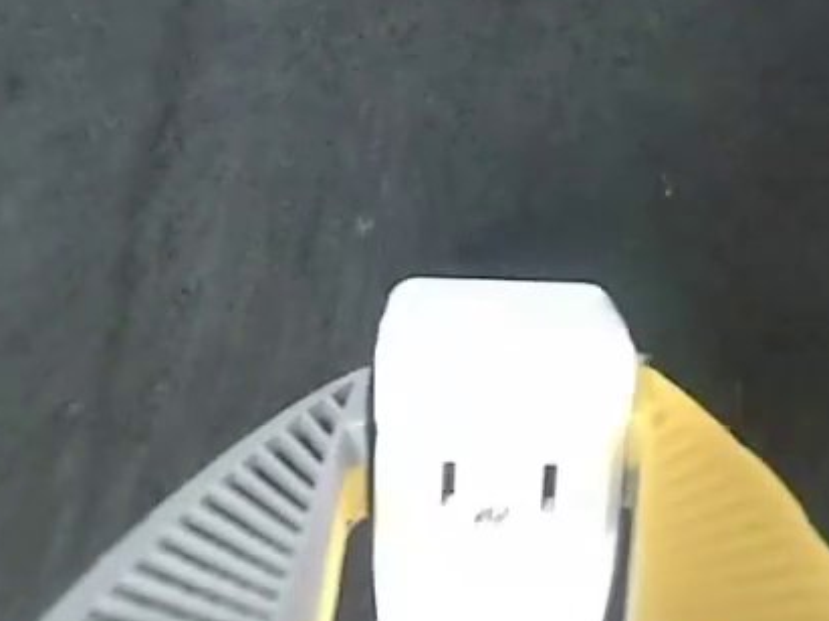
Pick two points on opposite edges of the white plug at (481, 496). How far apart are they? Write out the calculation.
Physical size ~ 3.0 cm
Endpoints: (374, 493), (620, 500)
Size in the image = sqrt((620 - 374)**2 + (500 - 493)**2) = 246 px
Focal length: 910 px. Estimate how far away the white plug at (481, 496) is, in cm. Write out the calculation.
Distance from the camera = focal length * physical size / size in the image = 910 * 3.0 / 246 = 11.1 cm
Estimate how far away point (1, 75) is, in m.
0.11
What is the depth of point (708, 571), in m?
0.09
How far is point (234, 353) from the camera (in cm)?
12.6
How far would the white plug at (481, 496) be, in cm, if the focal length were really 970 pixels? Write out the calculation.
Distance from the camera = focal length * physical size / size in the image = 970 * 3.0 / 246 = 11.8 cm
